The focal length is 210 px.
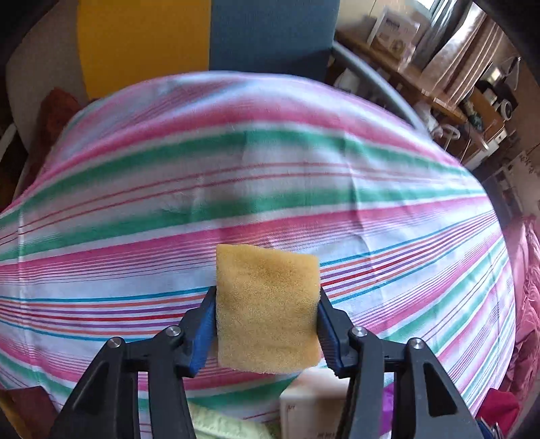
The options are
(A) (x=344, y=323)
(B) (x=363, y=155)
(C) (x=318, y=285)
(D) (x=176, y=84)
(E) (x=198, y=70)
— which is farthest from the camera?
(E) (x=198, y=70)

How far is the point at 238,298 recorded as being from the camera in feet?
0.326

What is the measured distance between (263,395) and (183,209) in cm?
13.9

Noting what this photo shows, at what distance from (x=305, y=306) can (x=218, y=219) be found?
79 millimetres

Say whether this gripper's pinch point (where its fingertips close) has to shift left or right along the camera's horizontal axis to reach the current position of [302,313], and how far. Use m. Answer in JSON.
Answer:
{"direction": "right", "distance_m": 0.019}

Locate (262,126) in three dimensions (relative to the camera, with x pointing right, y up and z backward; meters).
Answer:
(-0.002, 0.074, -0.127)

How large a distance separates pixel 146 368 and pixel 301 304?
0.259 ft

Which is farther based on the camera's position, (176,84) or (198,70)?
(198,70)

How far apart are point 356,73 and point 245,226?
56.7 cm

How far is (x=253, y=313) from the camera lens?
0.320 feet

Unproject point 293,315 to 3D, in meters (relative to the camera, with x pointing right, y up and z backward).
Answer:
(0.014, -0.040, -0.098)

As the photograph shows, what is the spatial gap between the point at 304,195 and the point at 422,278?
14.9cm

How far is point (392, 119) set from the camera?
0.641 feet

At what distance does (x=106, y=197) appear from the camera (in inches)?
4.72

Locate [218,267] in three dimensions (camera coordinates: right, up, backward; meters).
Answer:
(-0.024, -0.017, -0.104)

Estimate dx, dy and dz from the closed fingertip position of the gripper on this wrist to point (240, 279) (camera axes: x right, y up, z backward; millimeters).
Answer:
(-13, 13, 29)

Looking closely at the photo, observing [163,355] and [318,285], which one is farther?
[318,285]

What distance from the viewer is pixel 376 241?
0.164 metres

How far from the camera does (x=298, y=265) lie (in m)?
0.104

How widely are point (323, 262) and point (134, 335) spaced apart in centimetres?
14.6

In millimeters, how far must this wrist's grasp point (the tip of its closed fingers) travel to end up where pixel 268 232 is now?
39

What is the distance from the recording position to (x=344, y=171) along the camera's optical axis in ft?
0.519

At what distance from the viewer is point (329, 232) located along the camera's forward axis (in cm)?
15.6

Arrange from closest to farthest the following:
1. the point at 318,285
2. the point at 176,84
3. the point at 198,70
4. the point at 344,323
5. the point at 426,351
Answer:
the point at 426,351 < the point at 344,323 < the point at 318,285 < the point at 176,84 < the point at 198,70

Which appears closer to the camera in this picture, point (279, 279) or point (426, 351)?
point (426, 351)

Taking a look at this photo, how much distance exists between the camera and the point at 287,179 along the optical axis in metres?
0.141

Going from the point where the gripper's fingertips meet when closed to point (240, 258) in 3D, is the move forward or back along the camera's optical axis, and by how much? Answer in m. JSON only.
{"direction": "back", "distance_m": 0.026}
